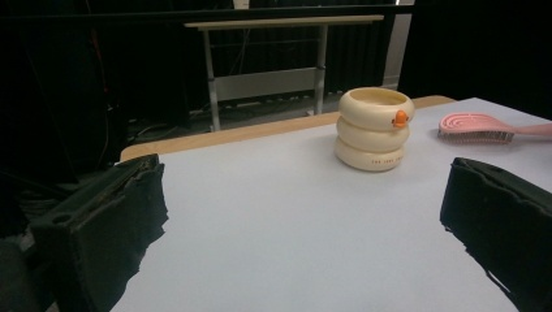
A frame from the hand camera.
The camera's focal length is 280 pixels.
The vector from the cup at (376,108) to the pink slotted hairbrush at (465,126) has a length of 218 mm.
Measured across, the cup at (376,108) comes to 97 mm.
